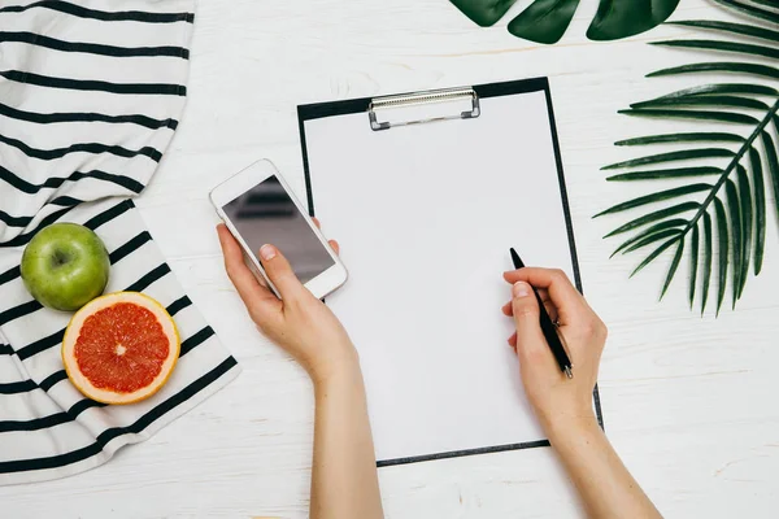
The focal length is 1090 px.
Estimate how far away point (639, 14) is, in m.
0.96
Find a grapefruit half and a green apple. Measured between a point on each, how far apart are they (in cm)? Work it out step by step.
Grapefruit half: at (121, 348), depth ≈ 90.2 cm
Green apple: at (65, 266), depth ≈ 88.9 cm
Difference in the image plane ≈ 8.0 cm
Depth difference = 90.2 - 88.9 = 1.3 cm
Distance = √(difference in the image plane² + depth difference²) = √(8.0² + 1.3²) = 8.1 cm
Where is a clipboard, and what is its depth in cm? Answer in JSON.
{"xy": [442, 253], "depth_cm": 94.3}
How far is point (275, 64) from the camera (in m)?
0.97
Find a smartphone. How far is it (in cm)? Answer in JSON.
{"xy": [277, 226], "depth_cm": 92.4}
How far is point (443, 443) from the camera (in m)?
0.92
